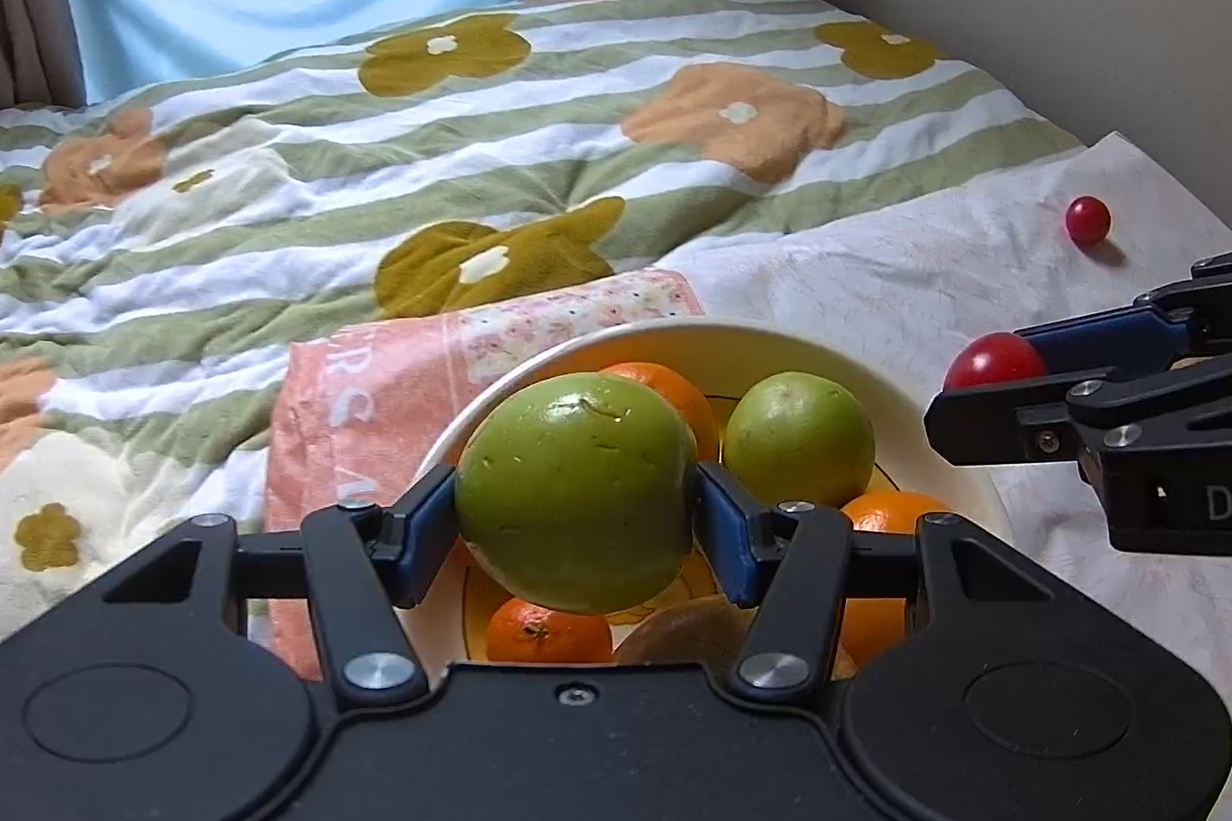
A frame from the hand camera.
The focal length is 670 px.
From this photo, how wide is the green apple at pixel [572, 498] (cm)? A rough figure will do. 5 centimetres
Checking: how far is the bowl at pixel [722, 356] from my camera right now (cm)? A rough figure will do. 25 centimetres
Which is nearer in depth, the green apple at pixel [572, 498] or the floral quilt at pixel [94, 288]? the green apple
